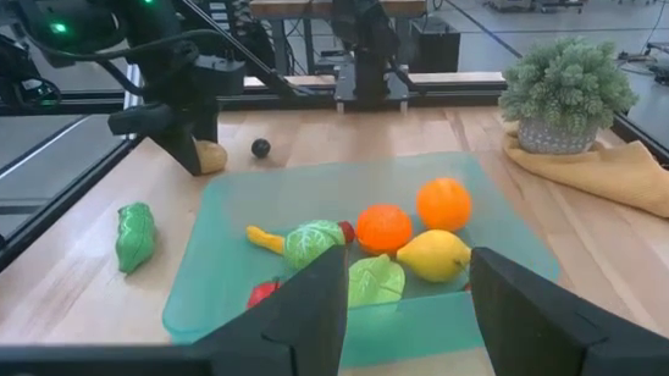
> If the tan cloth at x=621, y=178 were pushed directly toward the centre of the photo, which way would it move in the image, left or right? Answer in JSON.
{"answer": "left"}
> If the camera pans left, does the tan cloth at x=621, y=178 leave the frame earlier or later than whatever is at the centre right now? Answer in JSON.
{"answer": "earlier"}
